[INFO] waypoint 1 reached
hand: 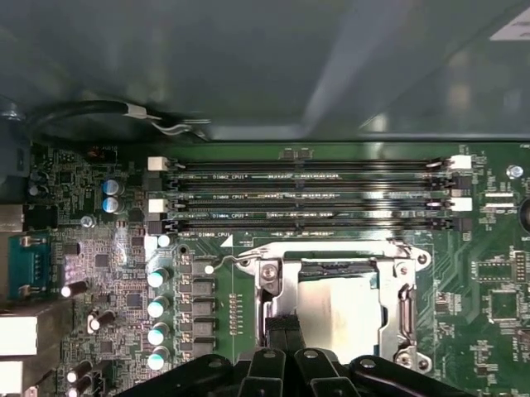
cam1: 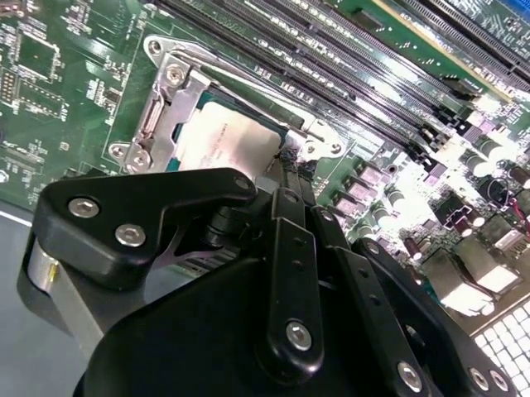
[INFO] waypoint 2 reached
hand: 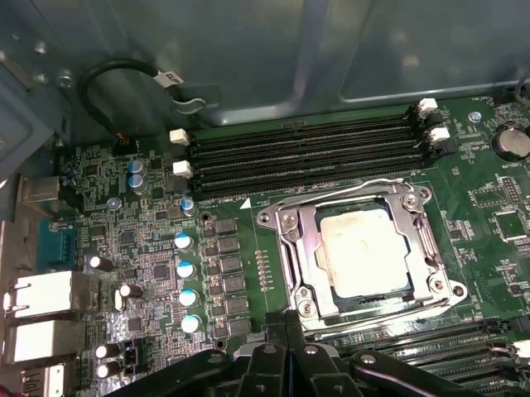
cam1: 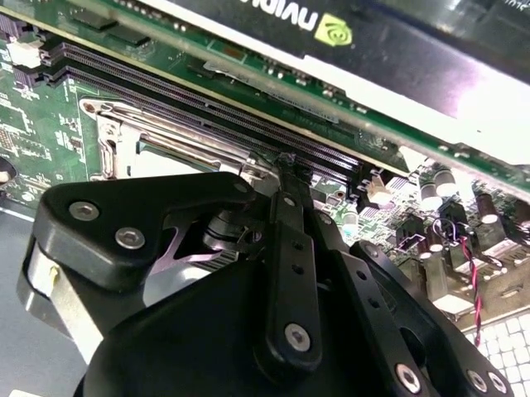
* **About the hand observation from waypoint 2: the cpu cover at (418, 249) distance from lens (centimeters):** 17.3
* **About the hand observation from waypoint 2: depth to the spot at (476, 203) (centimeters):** 19.1
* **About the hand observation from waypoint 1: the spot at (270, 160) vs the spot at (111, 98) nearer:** spot at (111, 98)
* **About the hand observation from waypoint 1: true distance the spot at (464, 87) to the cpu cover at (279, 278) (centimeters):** 11.4
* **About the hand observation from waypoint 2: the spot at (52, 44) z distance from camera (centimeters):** 13.1
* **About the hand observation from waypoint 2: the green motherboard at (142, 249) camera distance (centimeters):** 17.5
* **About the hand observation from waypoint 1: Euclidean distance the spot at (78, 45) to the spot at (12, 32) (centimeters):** 1.3
